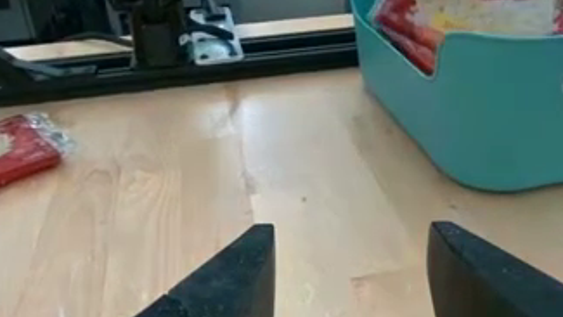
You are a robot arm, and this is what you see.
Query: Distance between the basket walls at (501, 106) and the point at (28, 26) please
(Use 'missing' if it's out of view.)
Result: ~2.574 m
